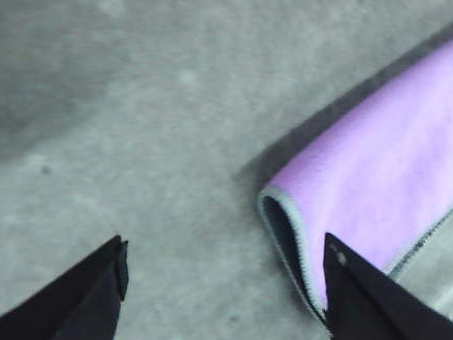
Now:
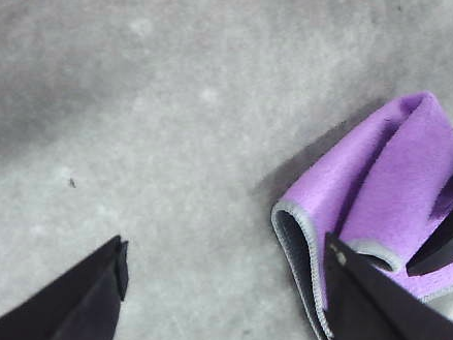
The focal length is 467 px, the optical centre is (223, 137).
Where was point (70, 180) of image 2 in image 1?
[43, 167]
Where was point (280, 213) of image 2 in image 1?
[266, 199]
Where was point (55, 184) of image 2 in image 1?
[27, 171]
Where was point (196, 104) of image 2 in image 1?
[174, 87]
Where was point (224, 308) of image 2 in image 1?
[210, 295]
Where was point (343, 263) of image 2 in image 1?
on the gripper
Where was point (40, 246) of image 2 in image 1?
[13, 236]
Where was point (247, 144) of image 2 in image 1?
[229, 127]
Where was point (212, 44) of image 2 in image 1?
[189, 25]
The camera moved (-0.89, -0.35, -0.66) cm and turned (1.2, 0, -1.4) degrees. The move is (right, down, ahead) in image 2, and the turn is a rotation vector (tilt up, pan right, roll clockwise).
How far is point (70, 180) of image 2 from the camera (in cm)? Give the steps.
Same point in image 1: (43, 167)
Lens distortion: small
Corrected for the turn = (43, 167) rotated by (-1.2, 0, 1.4) degrees = (42, 172)
Shift in x = 42 - 70 = -28 px
Pixels from centre = 42 - 223 = -181 px
Depth = (focal length · move right - pixels from centre · move ahead) / shift = (467 · (-0.89) - (-181) · (-0.66)) / (-28) = (-415.63 - 119.46) / (-28) = -535.09 / (-28) = 19.1 cm
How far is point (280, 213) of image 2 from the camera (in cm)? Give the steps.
Same point in image 1: (266, 199)
Lens distortion: small
Corrected for the turn = (266, 199) rotated by (-1.2, 0, 1.4) degrees = (264, 210)
Shift in x = 264 - 280 = -16 px
Pixels from centre = 264 - 223 = 41 px
Depth = (focal length · move right - pixels from centre · move ahead) / shift = (467 · (-0.89) - 41 · (-0.66)) / (-16) = (-415.63 - (-27.06)) / (-16) = -388.57 / (-16) = 24.3 cm
